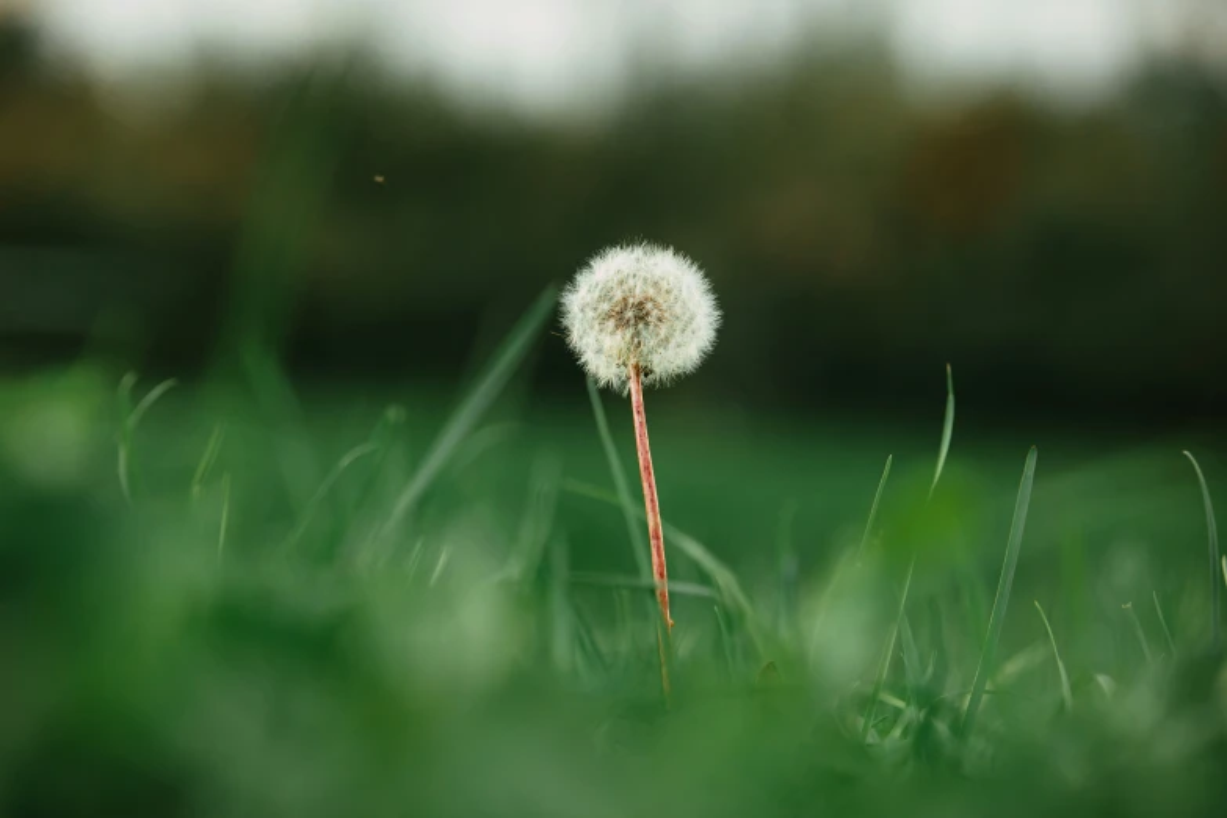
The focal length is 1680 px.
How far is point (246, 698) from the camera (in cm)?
27.8
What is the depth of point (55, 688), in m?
0.274
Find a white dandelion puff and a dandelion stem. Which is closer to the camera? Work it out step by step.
White dandelion puff: at (641, 350), depth ~ 46.9 cm
Dandelion stem: at (652, 516), depth ~ 42.5 cm
Compare the depths: 42.5 < 46.9
Closer to the camera: dandelion stem
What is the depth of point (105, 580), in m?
0.285
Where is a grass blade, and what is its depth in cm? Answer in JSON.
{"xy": [1002, 594], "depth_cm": 40.7}
